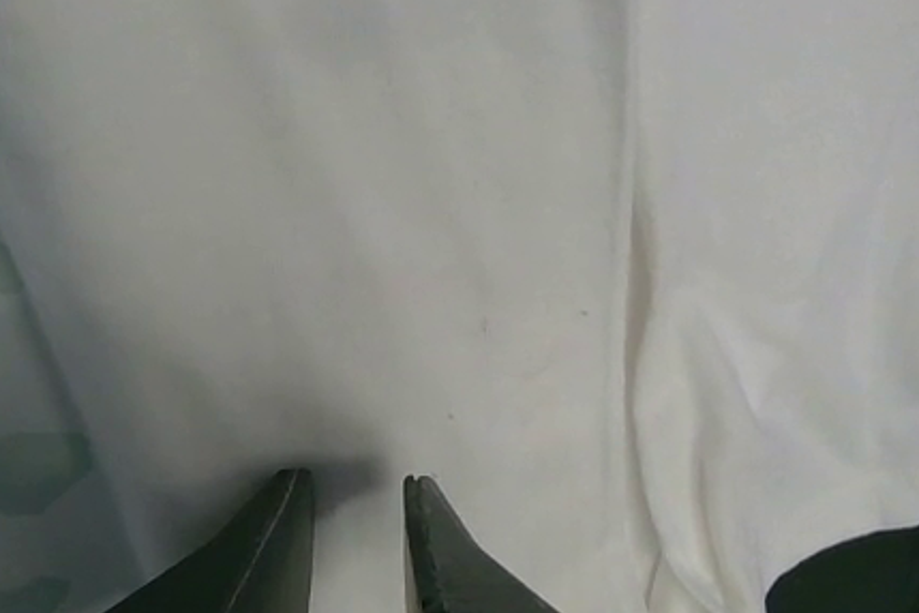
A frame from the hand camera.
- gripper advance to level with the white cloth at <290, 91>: 1 in.
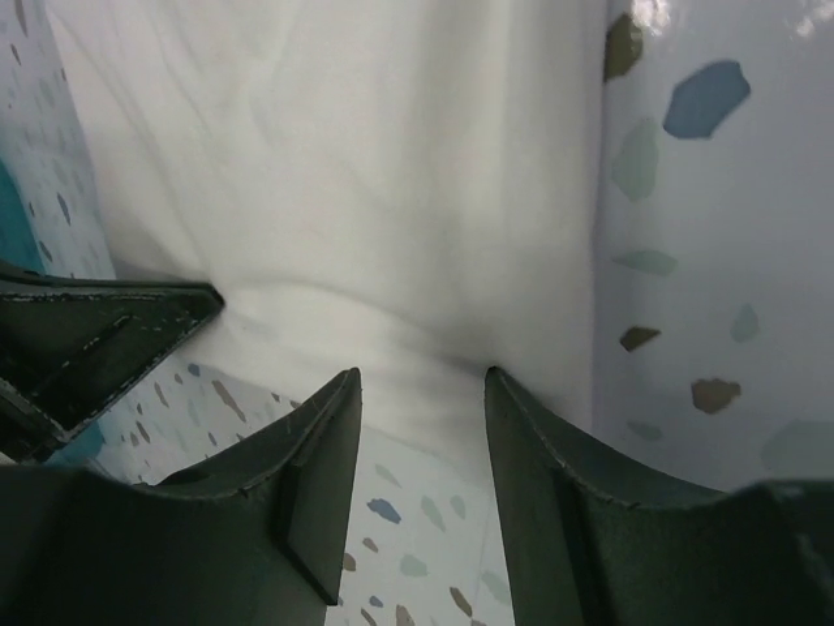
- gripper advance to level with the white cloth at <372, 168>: 2 in.
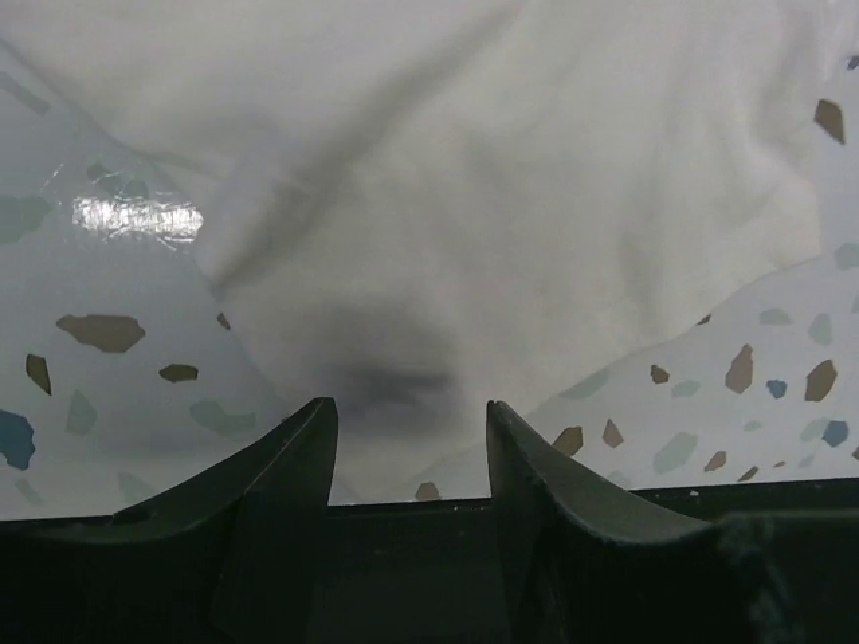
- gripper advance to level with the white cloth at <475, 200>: 2 in.
